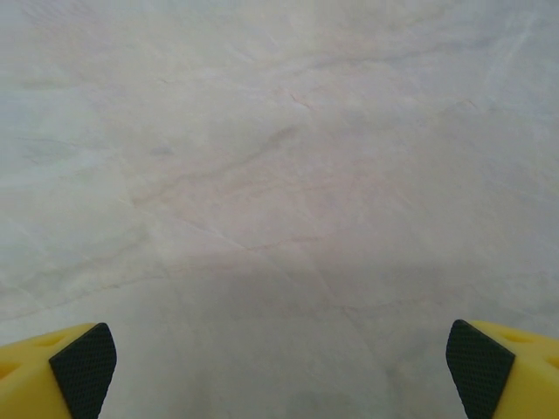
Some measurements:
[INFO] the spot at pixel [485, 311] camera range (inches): 5.3
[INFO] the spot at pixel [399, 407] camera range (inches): 4.7
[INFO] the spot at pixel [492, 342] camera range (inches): 2.9
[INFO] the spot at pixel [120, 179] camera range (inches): 7.2
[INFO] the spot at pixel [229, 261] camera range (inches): 6.1
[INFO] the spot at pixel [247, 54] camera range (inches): 9.2
